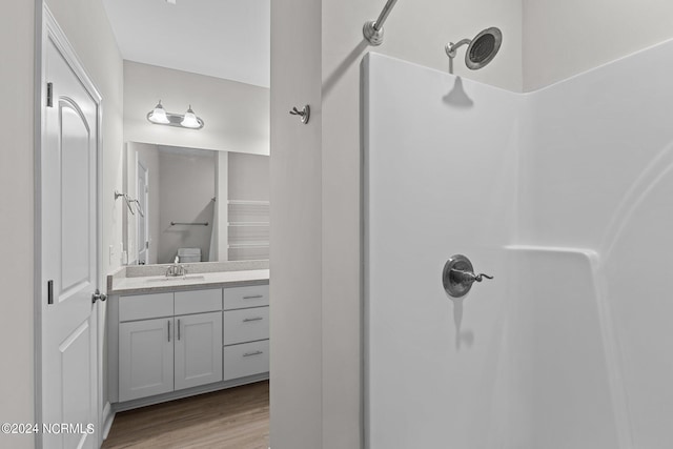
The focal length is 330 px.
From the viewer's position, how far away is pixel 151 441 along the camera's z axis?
2059 mm

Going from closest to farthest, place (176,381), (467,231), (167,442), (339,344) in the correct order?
(339,344), (467,231), (167,442), (176,381)

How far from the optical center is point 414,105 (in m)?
1.11

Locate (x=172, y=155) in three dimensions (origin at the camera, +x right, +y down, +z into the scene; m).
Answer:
(-1.54, -0.65, 3.08)

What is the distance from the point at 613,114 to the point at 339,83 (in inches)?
36.6

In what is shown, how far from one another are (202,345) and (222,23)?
2.40 m

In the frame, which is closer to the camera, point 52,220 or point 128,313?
point 52,220

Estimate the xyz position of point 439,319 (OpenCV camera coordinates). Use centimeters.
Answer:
(36, 33, 115)

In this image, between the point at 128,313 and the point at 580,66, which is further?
the point at 128,313

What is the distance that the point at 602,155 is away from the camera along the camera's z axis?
114cm

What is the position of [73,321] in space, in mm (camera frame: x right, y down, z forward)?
(-1218, 447, 1515)

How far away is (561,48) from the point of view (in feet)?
4.17

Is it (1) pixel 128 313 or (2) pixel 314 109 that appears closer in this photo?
(2) pixel 314 109

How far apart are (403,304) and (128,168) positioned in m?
2.80

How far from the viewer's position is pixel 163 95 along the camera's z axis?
3.01m

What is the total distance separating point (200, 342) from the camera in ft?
8.42

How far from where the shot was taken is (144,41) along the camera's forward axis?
2.56 m

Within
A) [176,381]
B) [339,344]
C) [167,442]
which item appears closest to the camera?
[339,344]

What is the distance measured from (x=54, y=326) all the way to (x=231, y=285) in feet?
4.72

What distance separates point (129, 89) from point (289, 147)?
2.39 m

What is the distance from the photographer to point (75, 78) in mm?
1559

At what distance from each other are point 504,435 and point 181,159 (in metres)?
3.16

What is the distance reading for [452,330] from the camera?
118 cm
